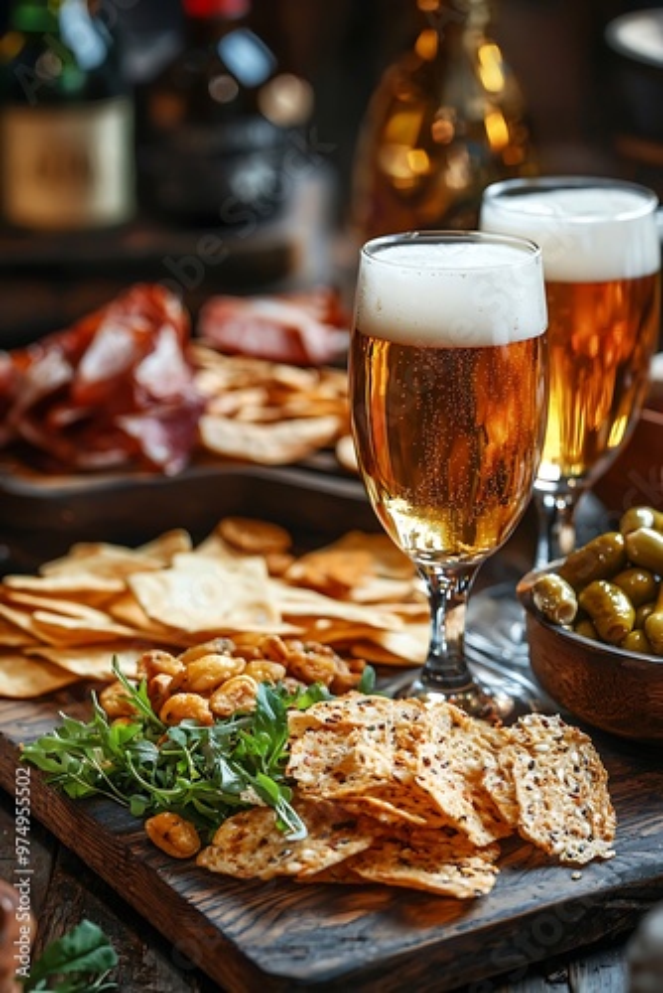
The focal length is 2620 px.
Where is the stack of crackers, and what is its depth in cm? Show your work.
Position in the image: (423, 797)
Edge pixels: (217, 833), (606, 781)
Size in pixels = √((606 - 217)² + (833 - 781)²) = 392 px
Real size ≈ 13.7 cm
Distance from the camera = focal length · real size / size in pixels = 2620 · 13.7 / 392 = 91.6 cm
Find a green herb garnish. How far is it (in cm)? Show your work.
Position in the image: (177, 757)
Edge pixels: (22, 753), (368, 682)
Size in pixels = √((368 - 22)² + (753 - 682)²) = 353 px
Real size ≈ 12.8 cm
Distance from the camera = focal length · real size / size in pixels = 2620 · 12.8 / 353 = 95.0 cm
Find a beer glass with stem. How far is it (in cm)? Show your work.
Position in the image: (449, 420)
Edge pixels: (445, 233), (461, 706)
Size in pixels = √((461 - 445)² + (706 - 233)²) = 473 px
Real size ≈ 17.5 cm
Distance from the camera = focal length · real size / size in pixels = 2620 · 17.5 / 473 = 96.9 cm
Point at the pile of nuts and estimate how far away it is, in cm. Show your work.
Position in the image: (231, 676)
Edge pixels: (100, 696), (362, 660)
Size in pixels = √((362 - 100)² + (696 - 660)²) = 264 px
Real size ≈ 10.2 cm
Distance from the camera = focal length · real size / size in pixels = 2620 · 10.2 / 264 = 101.2 cm
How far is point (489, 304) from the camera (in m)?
0.956
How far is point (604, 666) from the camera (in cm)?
97.7
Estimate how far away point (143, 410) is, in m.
1.280
